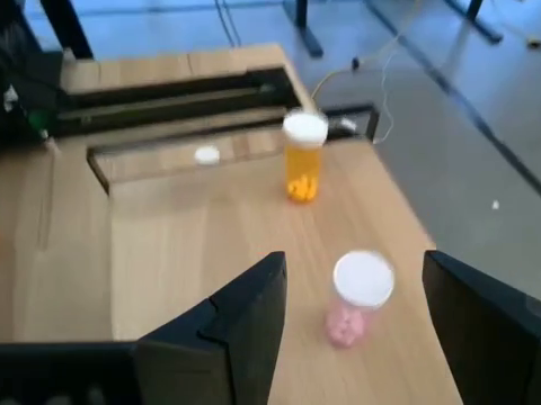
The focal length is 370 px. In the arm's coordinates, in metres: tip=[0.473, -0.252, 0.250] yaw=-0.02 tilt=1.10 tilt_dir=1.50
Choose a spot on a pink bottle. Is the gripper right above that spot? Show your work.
Pink bottle: at (362, 269)
Going straight down, the gripper lands at: (325, 374)
Error right in the image ≈ 0.010 m
Error up in the image ≈ 0.024 m
Image right, in the arm's axes = (cos(yaw), sin(yaw)) = (cos(-0.02), sin(-0.02)) = (1.000, -0.020)
Image up, in the arm's axes = (-sin(yaw), cos(yaw)) = (0.020, 1.000)
Move = error right × image right + error up × image up = 0.010 × (1.000, -0.020) + 0.024 × (0.020, 1.000) = (0.010, 0.024) m
New position = tip + move = (0.473, -0.252) + (0.010, 0.024) = (0.483, -0.228) m
Length of the move = √(0.010² + 0.024²) = 0.026 m
Lined up (within 0.02 m)? 0.026 ≥ 0.02, so no
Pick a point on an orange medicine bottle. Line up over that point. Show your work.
Orange medicine bottle: at (304, 123)
Going straight down, the gripper lands at: (325, 374)
Error right in the image ≈ -0.020 m
Error up in the image ≈ 0.118 m
Image right, in the arm's axes = (cos(yaw), sin(yaw)) = (cos(-0.02), sin(-0.02)) = (1.000, -0.020)
Image up, in the arm's axes = (-sin(yaw), cos(yaw)) = (0.020, 1.000)
Move = error right × image right + error up × image up = -0.020 × (1.000, -0.020) + 0.118 × (0.020, 1.000) = (-0.018, 0.118) m
New position = tip + move = (0.473, -0.252) + (-0.018, 0.118) = (0.455, -0.134) m
Length of the move = √((-0.018)² + 0.118²) = 0.119 m
Lined up before moving (within 0.02 m)? 0.119 ≥ 0.02, so no
